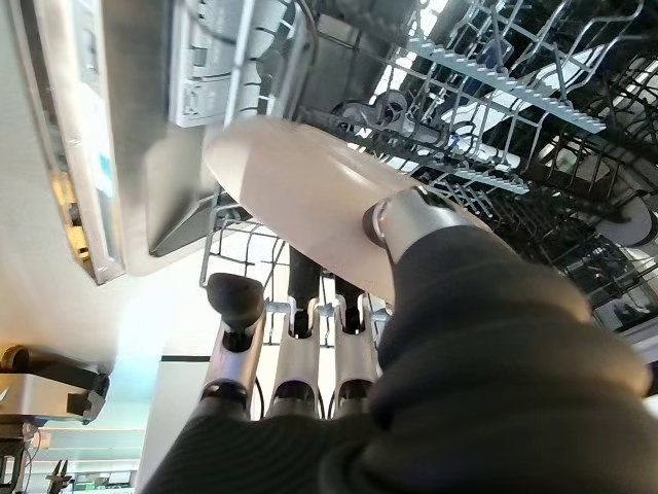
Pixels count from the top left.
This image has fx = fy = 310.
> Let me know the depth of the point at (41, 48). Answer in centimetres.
Around 19.6 cm.
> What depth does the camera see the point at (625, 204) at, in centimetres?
Around 39.1 cm.
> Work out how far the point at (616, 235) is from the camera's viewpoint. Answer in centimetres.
Around 39.9 cm.
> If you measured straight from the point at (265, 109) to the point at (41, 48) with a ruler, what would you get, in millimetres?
Around 153 mm.
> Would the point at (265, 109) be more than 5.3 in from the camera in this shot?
Yes.
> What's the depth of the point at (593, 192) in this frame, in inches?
Around 15.3 in.
